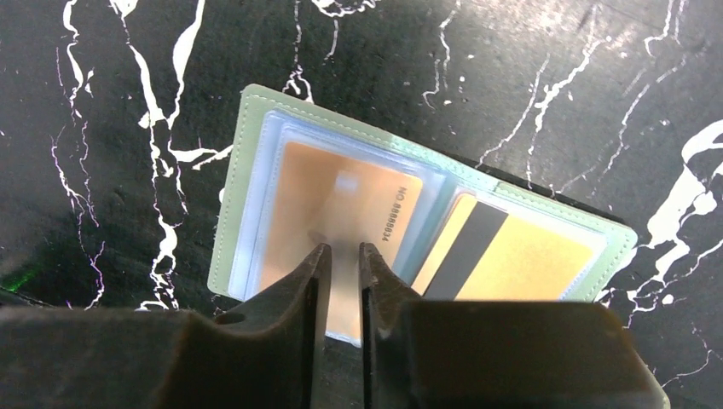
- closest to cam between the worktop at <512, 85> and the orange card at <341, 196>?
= worktop
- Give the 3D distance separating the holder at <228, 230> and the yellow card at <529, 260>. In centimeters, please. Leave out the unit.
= 13.1
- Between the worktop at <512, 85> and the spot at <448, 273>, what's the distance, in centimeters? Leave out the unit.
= 7.7
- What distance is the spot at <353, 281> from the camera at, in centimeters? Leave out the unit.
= 16.5
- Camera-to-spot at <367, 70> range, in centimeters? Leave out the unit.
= 13.3
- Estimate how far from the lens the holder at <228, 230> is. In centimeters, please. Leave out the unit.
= 16.9
